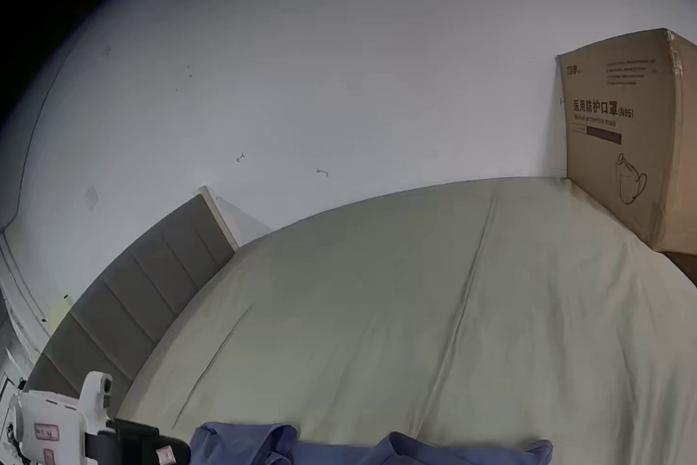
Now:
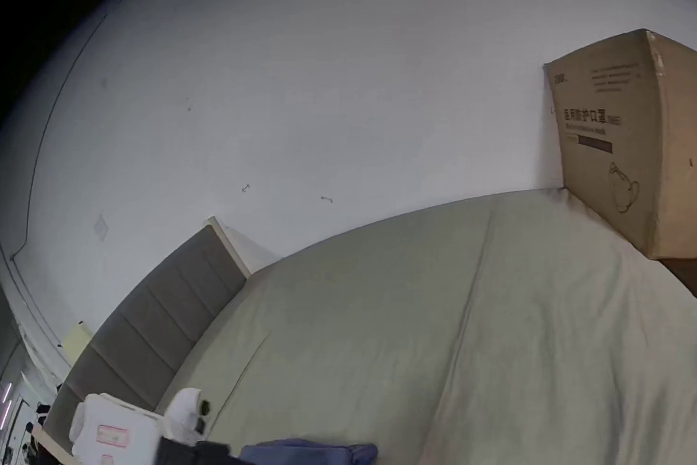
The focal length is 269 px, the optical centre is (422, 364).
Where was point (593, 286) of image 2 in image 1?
[599, 269]
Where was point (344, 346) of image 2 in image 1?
[333, 316]
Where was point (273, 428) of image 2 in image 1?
[252, 401]
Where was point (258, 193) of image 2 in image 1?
[252, 164]
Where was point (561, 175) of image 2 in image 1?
[565, 165]
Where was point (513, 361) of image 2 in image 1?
[519, 335]
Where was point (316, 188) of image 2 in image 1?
[313, 161]
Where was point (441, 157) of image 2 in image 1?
[445, 137]
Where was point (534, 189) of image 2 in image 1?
[537, 176]
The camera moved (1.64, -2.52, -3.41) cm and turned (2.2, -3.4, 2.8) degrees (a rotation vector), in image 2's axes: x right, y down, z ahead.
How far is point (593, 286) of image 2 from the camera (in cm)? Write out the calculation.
In image 1: (599, 269)
Lens distortion: too large to triangulate
Estimated depth ≈ 40.1 cm
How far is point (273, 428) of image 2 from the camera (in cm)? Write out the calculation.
In image 1: (252, 401)
Lens distortion: too large to triangulate
Estimated depth ≈ 39.5 cm
